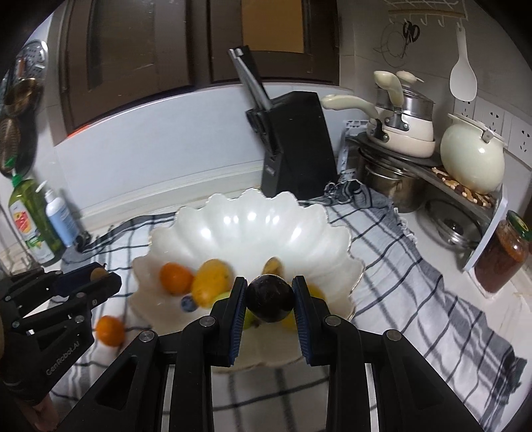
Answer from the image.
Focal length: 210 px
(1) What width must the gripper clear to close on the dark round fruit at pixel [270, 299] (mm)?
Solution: Roughly 27mm.
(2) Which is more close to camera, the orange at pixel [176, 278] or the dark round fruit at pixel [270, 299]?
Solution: The dark round fruit.
